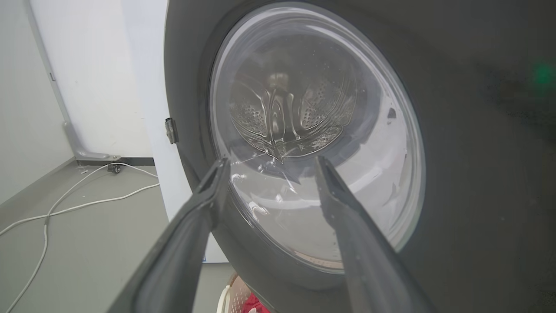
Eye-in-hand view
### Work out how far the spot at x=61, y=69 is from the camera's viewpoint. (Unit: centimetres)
Approximately 89.2 cm.

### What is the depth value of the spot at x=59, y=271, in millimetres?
Approximately 601 mm.

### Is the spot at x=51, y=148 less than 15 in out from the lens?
No.

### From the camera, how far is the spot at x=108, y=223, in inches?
Approximately 30.8 in.

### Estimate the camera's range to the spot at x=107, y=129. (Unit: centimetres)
Approximately 103.6 cm.

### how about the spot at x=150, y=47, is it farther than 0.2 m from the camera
Yes.

